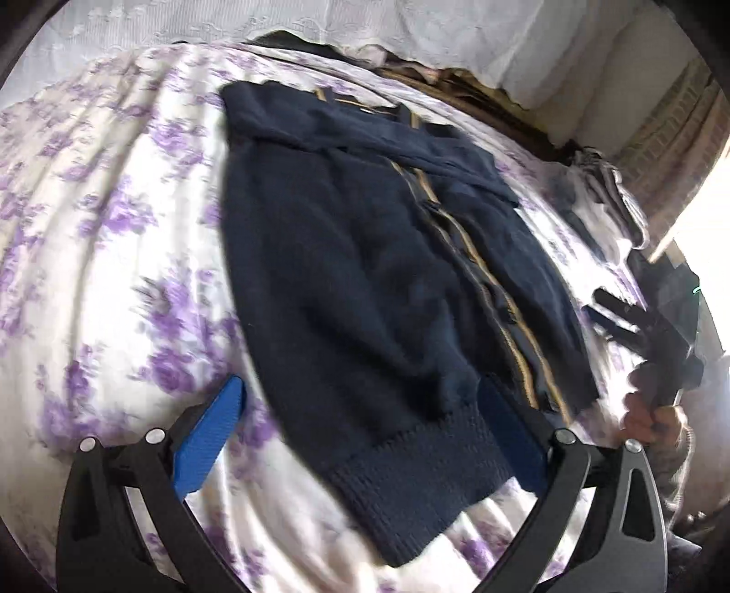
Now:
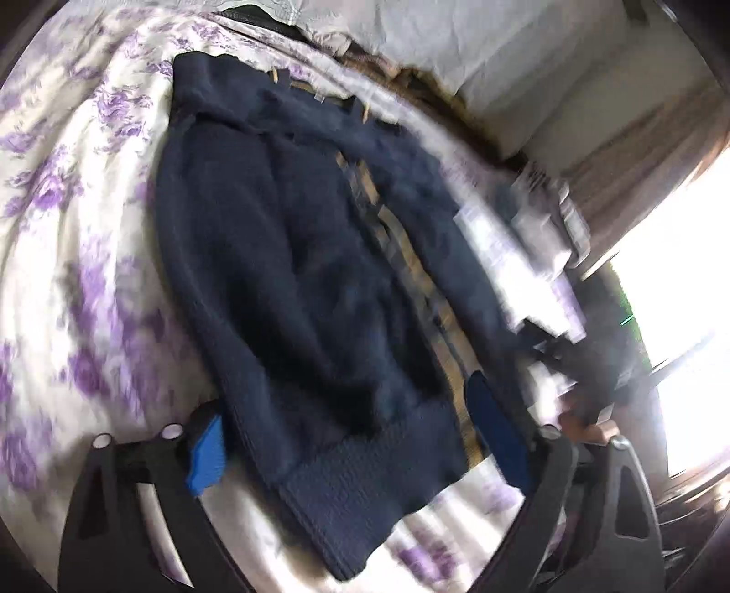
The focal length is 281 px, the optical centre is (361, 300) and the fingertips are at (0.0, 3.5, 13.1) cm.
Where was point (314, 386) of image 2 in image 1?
[385, 378]
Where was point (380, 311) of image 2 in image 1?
[447, 305]
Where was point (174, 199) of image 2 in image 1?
[243, 216]
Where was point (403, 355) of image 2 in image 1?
[471, 344]
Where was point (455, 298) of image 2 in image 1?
[521, 288]
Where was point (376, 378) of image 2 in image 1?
[444, 367]
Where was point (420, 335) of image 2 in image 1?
[489, 324]
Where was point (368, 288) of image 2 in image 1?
[435, 284]
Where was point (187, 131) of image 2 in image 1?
[247, 154]
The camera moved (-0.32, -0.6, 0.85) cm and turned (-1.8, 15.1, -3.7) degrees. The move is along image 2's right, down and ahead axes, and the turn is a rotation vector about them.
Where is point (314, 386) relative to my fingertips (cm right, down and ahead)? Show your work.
Match in image 1: (385, 378)
Lens distortion: too large to triangulate
Depth by eye ≈ 12.0 cm
Right of the camera ≈ -2.1 cm
Down from the camera ≈ 3.8 cm
From the fingertips = (right, down, depth) - fingertips = (-2.1, 3.8, 12.0) - (0.0, 3.5, 13.1) = (-2.1, 0.3, -1.1) cm
Is that point where the fingertips would close? maybe
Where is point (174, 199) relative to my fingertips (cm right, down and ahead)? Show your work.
Match in image 1: (243, 216)
Lens distortion: too large to triangulate
Depth by eye ≈ 11.5 cm
Right of the camera ≈ -9.7 cm
Down from the camera ≈ -5.2 cm
From the fingertips = (right, down, depth) - fingertips = (-9.7, -5.2, 11.5) - (0.0, 3.5, 13.1) = (-9.7, -8.7, -1.6) cm
Is that point where the fingertips would close? no
